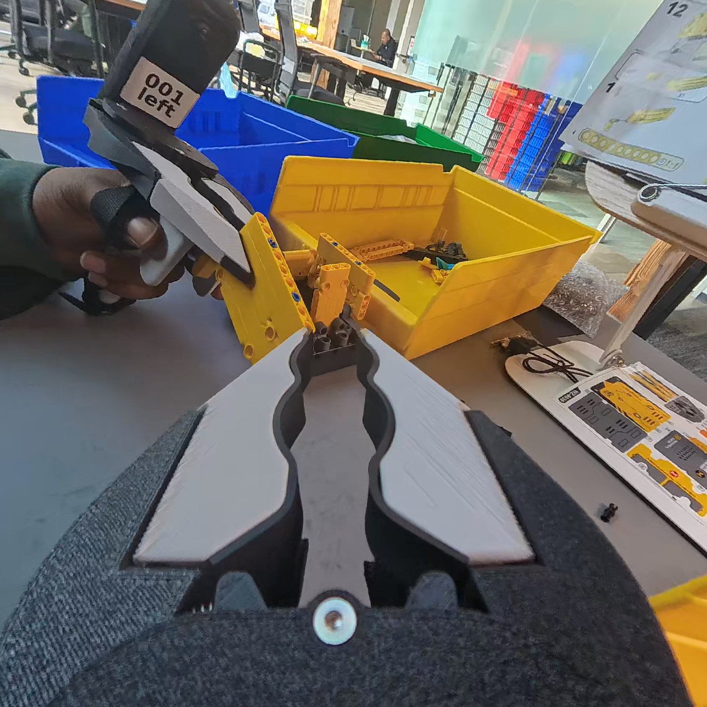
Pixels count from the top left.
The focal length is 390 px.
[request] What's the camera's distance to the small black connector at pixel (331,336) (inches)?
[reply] 11.6 inches
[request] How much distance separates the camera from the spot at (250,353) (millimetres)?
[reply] 191 millimetres
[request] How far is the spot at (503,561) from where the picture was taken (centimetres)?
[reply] 6.2 centimetres
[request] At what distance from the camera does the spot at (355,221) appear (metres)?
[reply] 0.467 metres
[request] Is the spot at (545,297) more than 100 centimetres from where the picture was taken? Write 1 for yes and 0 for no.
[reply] 0
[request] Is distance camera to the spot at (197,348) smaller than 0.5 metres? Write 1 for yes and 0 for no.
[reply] 1
